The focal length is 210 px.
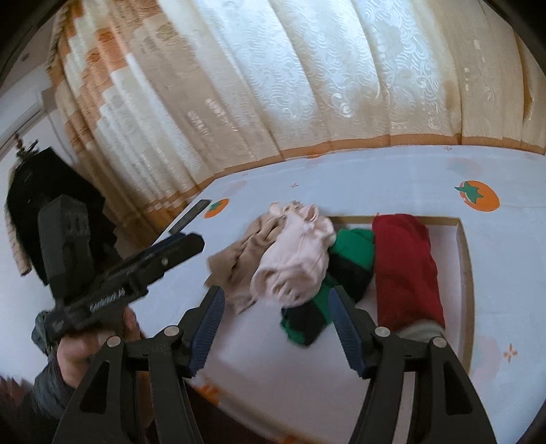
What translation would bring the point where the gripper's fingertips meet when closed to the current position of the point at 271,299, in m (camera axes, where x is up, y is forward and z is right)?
(-0.026, 0.068, -0.005)

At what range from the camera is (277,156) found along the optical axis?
61.6 centimetres

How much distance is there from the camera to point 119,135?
2.505 feet

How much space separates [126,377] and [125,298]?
0.08 metres

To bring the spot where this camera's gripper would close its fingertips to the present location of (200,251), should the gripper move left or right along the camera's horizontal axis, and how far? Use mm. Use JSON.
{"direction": "left", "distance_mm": 64}

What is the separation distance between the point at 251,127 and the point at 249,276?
47.6 cm

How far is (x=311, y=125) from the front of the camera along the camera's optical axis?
0.48m

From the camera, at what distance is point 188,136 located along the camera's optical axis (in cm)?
67.3

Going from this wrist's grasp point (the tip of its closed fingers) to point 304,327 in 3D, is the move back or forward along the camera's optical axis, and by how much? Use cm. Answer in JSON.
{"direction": "forward", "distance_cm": 5.8}

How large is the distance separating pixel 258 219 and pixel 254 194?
247 millimetres

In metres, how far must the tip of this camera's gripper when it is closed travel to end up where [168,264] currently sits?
0.09

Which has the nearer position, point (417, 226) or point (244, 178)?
point (417, 226)

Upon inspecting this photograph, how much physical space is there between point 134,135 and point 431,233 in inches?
42.13

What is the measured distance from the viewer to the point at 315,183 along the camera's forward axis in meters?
0.44

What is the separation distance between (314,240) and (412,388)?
17.5cm

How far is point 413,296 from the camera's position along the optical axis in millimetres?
138

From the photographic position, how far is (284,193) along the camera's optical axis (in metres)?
0.46

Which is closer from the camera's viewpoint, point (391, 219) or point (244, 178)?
point (391, 219)

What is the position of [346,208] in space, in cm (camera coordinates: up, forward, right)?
(4.4, 33.6, 11.9)

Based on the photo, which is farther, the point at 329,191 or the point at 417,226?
the point at 329,191

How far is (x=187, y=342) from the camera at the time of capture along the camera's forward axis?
0.07 metres

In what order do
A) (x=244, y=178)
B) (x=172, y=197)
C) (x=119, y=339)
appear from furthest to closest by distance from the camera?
(x=172, y=197) > (x=244, y=178) > (x=119, y=339)

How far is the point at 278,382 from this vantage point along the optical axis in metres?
0.18

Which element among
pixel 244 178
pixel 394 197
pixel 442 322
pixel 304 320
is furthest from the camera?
pixel 244 178

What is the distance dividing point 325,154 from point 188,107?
1.531 ft

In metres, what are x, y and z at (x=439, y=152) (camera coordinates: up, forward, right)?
(0.181, 0.326, 0.358)

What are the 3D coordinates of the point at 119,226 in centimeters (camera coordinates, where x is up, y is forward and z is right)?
(7.2, 132.1, -122.7)
